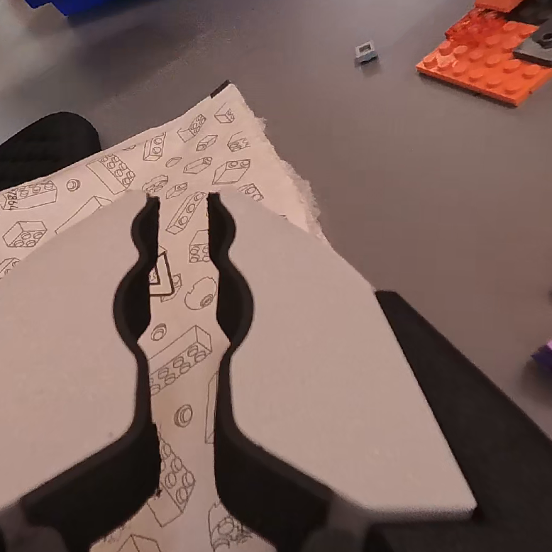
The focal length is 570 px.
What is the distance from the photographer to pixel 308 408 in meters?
0.078

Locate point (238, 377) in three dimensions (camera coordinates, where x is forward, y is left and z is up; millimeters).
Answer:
(81, 6, -13)

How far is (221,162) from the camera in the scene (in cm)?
25.4

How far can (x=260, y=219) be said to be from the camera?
11.4 centimetres

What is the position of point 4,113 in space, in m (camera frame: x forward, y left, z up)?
(0.445, 0.234, 0.141)

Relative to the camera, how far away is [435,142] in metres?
0.214

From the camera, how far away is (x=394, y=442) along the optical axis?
7.6cm

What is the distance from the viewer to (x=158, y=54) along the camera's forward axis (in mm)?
368

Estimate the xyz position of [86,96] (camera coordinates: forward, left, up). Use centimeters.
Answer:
(38.3, 13.8, 13.1)

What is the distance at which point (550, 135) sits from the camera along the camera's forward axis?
19.4 centimetres

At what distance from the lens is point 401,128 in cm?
22.5

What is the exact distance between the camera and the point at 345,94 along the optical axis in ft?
0.829
